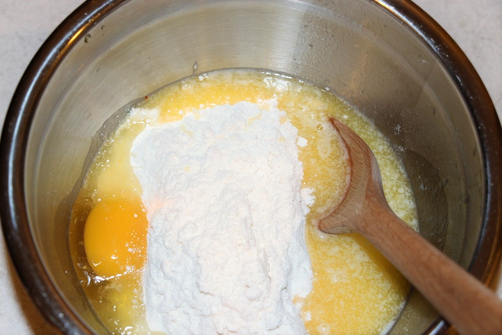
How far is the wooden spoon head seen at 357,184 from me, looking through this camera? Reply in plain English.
The range from the camera to the wooden spoon head seen at 357,184 is 33.4 centimeters.
